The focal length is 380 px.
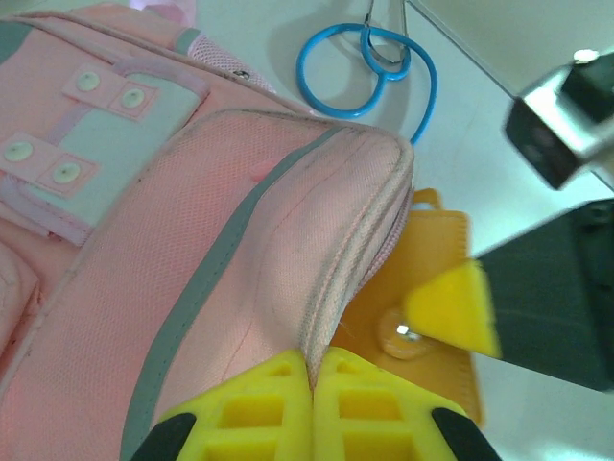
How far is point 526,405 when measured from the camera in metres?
0.360

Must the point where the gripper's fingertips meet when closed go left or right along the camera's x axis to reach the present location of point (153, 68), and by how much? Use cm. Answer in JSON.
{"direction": "left", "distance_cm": 10.3}

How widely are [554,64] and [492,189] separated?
22.0 centimetres

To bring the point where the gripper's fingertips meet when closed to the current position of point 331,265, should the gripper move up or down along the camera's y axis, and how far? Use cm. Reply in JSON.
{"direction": "up", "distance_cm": 2.5}

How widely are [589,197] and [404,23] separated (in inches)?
12.49

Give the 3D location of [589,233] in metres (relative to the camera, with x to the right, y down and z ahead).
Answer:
(0.095, 0.001, 0.126)

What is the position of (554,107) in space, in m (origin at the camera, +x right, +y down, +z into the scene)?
(0.100, -0.050, 0.152)

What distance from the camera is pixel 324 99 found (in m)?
0.404

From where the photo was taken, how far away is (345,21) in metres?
0.448

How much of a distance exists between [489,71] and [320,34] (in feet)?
0.793

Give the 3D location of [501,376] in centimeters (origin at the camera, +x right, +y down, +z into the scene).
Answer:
(18.8, 14.1, 36.3)

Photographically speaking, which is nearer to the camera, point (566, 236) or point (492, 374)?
point (566, 236)

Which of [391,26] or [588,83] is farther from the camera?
[391,26]

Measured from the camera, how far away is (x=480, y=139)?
44.8 cm

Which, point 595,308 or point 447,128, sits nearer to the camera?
point 595,308

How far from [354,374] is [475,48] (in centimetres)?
59.4

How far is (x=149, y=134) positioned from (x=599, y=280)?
0.225 meters

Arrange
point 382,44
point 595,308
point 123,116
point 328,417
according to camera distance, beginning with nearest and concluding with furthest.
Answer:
point 328,417 < point 595,308 < point 123,116 < point 382,44

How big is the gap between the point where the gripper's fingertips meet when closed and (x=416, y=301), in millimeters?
74

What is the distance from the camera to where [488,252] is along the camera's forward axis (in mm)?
138

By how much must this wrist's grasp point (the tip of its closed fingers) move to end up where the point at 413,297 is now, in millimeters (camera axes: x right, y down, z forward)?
(42, -7, 62)

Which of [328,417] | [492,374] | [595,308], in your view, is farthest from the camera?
[492,374]

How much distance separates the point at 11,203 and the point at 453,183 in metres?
0.387

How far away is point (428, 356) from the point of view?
0.520 feet

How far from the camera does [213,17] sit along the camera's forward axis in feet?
1.312

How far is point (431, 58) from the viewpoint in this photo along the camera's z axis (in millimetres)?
468

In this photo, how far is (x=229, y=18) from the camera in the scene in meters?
0.405
